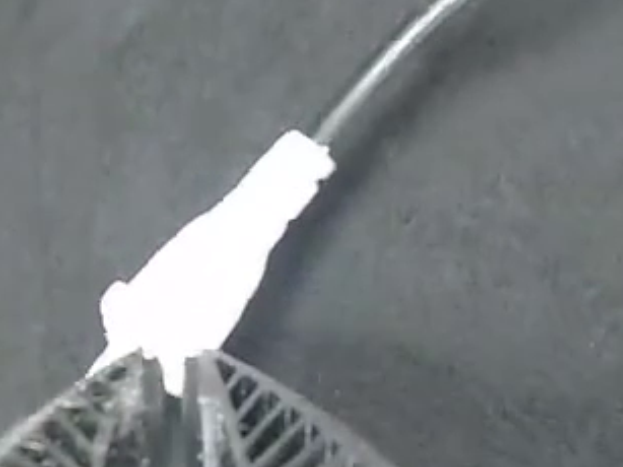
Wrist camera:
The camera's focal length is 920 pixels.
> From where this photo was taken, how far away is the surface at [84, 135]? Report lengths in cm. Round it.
About 14 cm.
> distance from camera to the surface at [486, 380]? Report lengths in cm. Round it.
I'd say 15 cm.
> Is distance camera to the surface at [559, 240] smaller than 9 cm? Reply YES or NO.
NO
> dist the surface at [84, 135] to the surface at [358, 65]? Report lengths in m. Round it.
I'd say 0.04 m.
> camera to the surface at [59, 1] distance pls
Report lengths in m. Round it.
The surface at [59, 1] sits about 0.14 m away.
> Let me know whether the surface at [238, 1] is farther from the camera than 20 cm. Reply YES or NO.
NO
